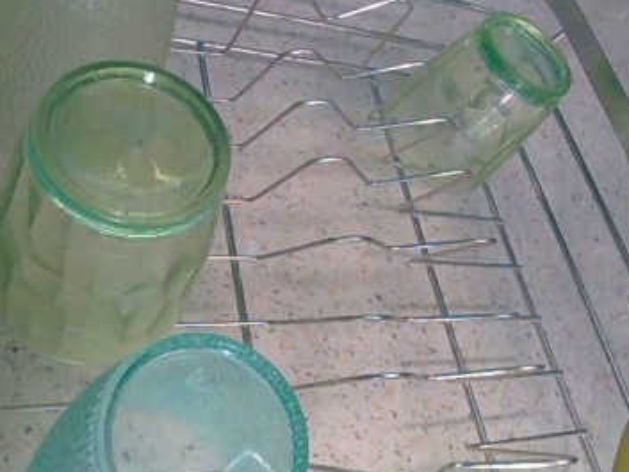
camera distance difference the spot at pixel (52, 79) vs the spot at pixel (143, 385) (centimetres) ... 7.5
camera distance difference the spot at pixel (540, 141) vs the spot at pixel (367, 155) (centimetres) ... 8.7
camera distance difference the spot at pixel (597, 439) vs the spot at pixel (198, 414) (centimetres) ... 22.7
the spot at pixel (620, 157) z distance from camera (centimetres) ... 54.2
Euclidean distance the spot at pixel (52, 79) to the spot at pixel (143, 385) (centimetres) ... 12.9
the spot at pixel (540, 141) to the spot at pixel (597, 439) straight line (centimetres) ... 21.0
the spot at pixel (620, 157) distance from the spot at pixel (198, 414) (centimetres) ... 46.9
